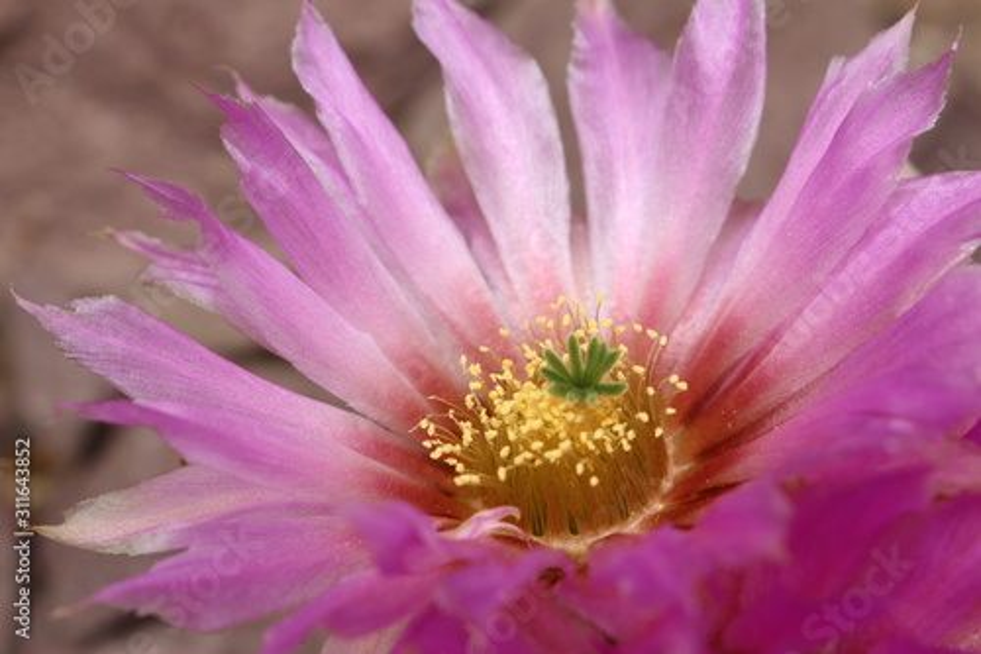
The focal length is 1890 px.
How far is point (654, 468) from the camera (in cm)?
17.5
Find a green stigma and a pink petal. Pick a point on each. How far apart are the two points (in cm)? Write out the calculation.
Green stigma: pixel (583, 372), depth: about 16.6 cm
Pink petal: pixel (201, 374), depth: about 16.2 cm
Offset across the image: about 3.3 cm
Depth offset = 16.6 - 16.2 = 0.4 cm
Distance = sqrt(offset across the image^2 + depth offset^2) = sqrt(3.3^2 + 0.4^2) = 3.3 cm
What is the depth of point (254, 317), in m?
0.167
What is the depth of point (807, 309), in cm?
16.6
